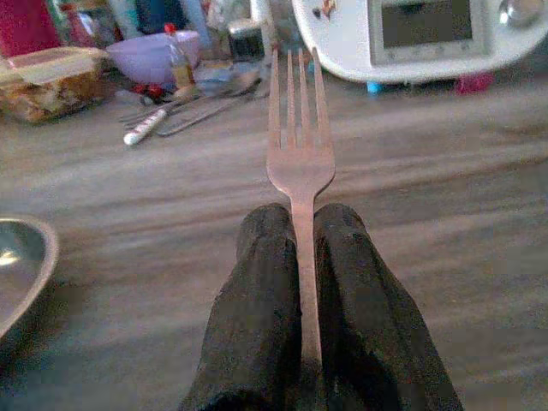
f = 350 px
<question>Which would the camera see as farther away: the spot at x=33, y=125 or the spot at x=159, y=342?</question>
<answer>spot at x=33, y=125</answer>
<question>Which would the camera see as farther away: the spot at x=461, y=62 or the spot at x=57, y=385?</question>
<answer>spot at x=461, y=62</answer>
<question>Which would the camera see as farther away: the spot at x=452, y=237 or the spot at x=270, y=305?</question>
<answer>spot at x=452, y=237</answer>
